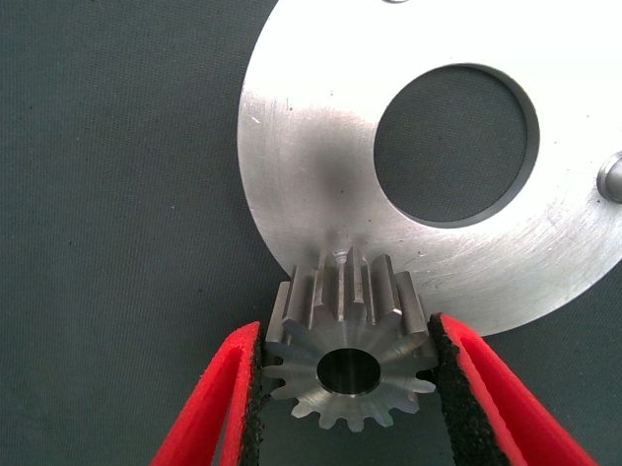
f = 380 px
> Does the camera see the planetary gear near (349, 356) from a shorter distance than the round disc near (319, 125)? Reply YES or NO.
YES
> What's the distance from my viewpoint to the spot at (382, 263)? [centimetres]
It's roughly 10.0 cm from the lens.
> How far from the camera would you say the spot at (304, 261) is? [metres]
About 0.132 m from the camera.
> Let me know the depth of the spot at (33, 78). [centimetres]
About 12.6 cm from the camera.
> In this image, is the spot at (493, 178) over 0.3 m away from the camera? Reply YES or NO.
NO
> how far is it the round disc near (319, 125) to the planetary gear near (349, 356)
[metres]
~0.068 m
